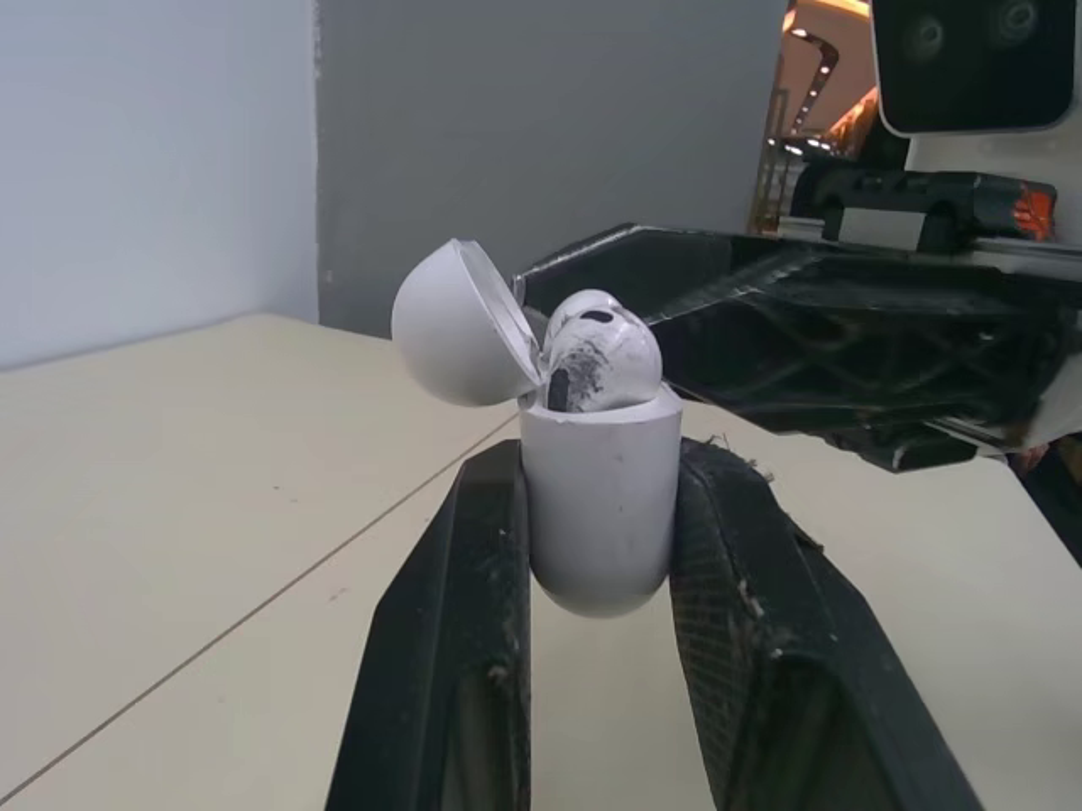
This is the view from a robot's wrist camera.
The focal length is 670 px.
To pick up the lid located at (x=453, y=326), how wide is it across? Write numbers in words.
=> Sixteen millimetres
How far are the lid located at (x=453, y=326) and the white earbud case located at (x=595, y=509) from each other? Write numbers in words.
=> Twenty-seven millimetres
